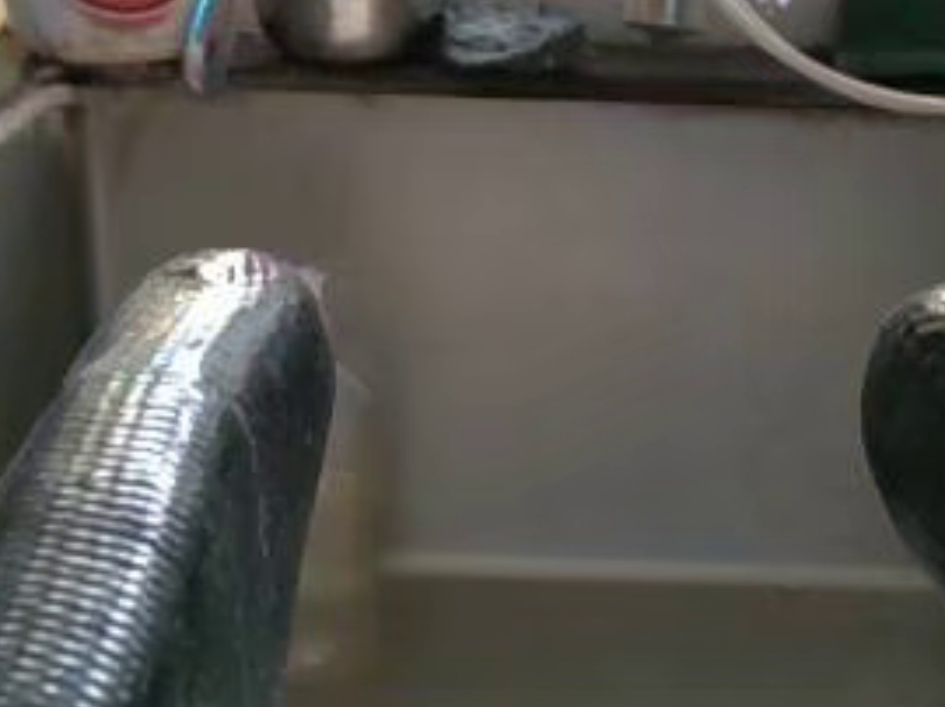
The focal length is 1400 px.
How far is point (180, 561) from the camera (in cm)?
6.3
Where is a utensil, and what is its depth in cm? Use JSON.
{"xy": [344, 12], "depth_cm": 55.5}
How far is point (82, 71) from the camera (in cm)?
56.3
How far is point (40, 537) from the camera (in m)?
0.062
